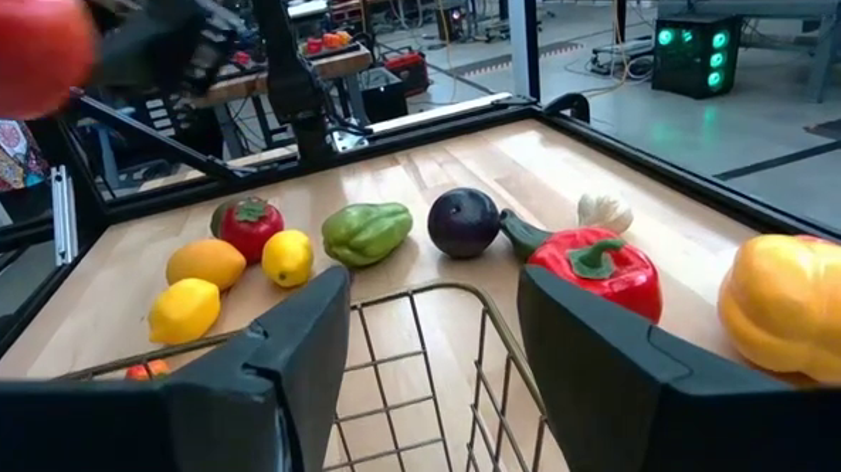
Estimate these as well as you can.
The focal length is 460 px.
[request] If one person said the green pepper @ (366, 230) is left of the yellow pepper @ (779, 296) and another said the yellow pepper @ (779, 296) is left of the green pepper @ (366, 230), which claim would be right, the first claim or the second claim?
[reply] The first claim
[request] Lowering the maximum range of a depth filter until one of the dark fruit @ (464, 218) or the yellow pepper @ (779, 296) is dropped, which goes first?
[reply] The dark fruit
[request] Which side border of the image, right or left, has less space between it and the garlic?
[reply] Right
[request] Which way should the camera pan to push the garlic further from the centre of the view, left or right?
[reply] Left
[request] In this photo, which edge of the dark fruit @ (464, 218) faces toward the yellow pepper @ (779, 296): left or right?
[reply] Right
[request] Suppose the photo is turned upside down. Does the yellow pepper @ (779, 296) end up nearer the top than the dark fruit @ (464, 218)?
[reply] Yes
